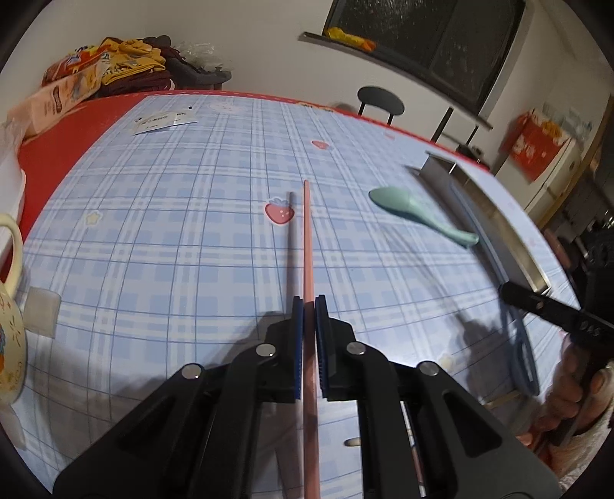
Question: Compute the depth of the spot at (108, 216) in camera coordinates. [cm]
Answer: 13.7

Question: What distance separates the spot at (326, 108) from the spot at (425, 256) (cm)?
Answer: 39.0

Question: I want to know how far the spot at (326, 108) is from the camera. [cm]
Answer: 44.4

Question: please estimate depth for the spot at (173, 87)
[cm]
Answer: 50.6

